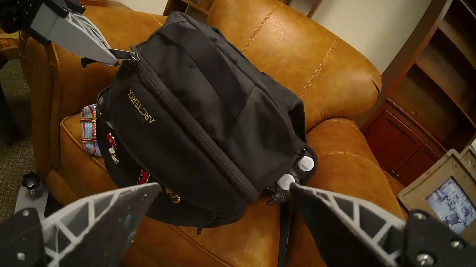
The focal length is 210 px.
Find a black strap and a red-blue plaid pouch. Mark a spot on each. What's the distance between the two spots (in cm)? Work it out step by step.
Black strap: at (192, 40), depth ≈ 21.5 cm
Red-blue plaid pouch: at (88, 118), depth ≈ 37.1 cm
Gap in the image plane ≈ 23.4 cm
Depth gap = 37.1 - 21.5 = 15.6 cm
Distance = √(gap in the image plane² + depth gap²) = √(23.4² + 15.6²) = 28.1 cm
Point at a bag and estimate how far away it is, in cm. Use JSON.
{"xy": [190, 120], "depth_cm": 20.4}
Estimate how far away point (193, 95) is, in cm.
20.5
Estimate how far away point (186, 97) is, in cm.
20.6
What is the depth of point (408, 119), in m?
1.25
